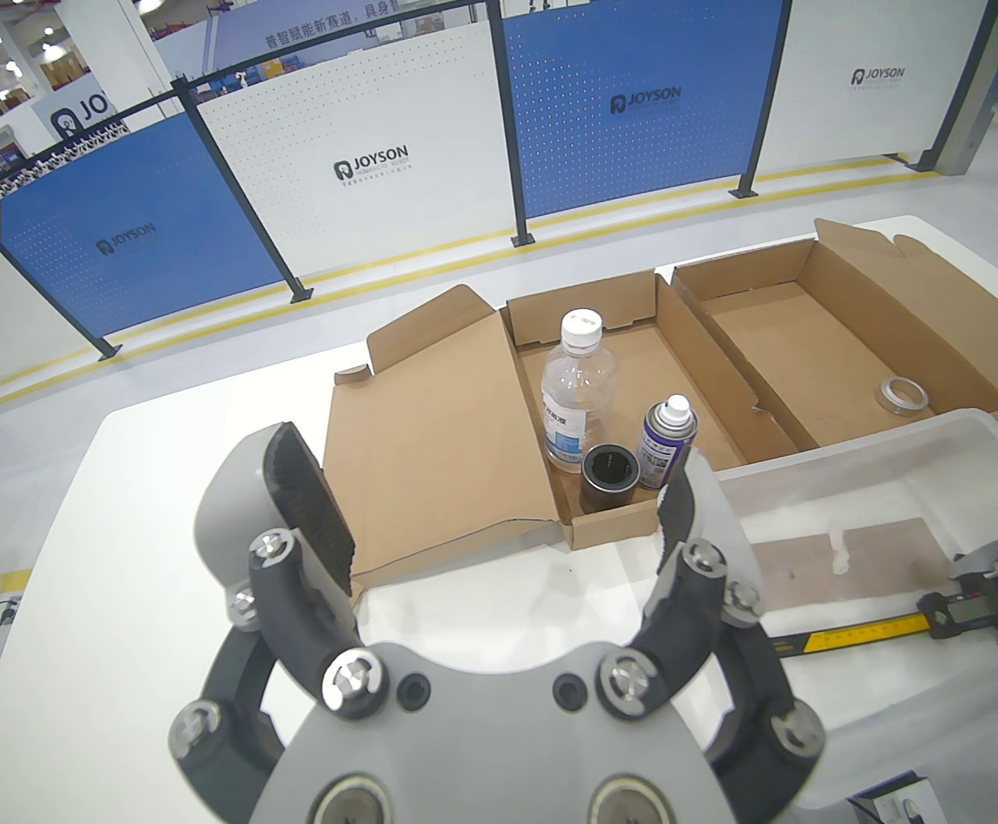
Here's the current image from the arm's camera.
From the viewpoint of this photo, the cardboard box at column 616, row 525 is 33 cm away.
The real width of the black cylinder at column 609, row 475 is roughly 5 cm.
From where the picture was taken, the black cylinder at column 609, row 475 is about 34 cm away.
